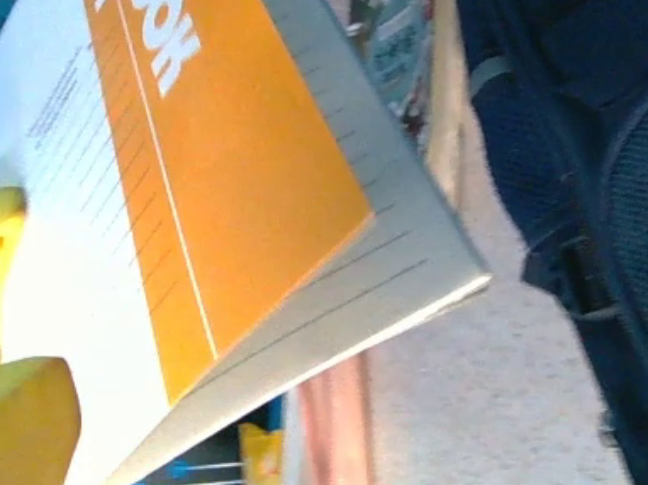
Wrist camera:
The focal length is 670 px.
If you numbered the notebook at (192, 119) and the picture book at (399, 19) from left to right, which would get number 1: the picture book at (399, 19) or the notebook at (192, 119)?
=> the notebook
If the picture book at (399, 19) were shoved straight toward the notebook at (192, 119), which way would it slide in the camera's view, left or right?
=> left
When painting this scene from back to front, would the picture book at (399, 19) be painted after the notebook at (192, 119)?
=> no
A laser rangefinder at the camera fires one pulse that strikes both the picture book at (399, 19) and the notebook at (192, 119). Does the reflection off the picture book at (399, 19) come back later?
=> yes
